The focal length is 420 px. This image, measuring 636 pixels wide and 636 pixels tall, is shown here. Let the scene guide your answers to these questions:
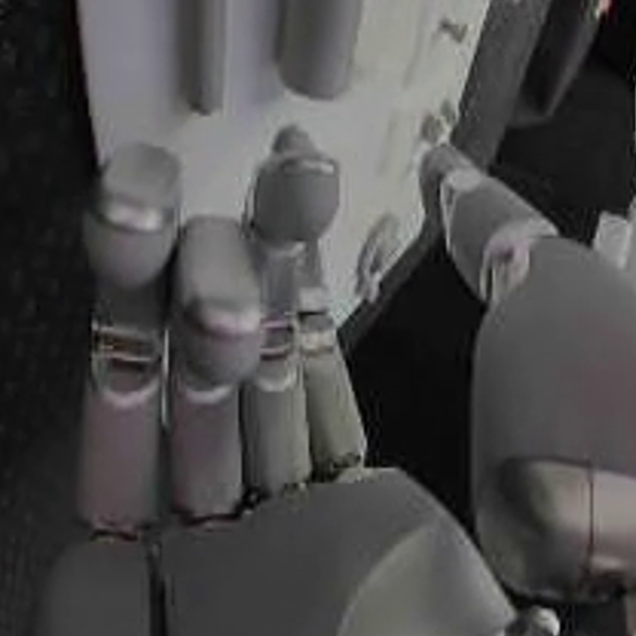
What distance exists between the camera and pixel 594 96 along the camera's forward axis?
187.0 centimetres

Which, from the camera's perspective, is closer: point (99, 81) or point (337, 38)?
point (99, 81)

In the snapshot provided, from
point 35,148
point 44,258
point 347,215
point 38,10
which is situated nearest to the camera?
point 38,10

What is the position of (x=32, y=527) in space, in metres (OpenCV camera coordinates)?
(-0.157, 0.096, 0.192)

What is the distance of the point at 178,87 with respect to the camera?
5.44 inches

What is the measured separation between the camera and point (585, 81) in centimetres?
191.2

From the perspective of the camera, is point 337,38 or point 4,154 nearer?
point 4,154

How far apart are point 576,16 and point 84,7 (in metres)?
1.733

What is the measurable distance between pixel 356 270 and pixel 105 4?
306 millimetres

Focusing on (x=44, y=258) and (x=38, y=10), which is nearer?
(x=38, y=10)

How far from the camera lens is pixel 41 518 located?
19.5 centimetres

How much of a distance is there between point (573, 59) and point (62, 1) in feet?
5.936

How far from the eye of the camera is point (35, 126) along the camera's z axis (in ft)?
0.351

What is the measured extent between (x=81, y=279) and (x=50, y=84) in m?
0.066

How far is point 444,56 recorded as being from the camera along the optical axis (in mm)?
300

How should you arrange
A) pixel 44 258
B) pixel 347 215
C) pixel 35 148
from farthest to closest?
pixel 347 215 → pixel 44 258 → pixel 35 148

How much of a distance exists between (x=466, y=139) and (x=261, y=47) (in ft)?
1.444

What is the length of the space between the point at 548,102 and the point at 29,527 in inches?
72.04

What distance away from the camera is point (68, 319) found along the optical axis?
15.7cm

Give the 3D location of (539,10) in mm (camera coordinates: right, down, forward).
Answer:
(352, -389, 519)

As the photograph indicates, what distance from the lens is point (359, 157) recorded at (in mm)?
279

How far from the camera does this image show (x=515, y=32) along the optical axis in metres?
0.464

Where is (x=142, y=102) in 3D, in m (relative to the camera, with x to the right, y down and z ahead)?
(-0.063, -0.058, 0.129)
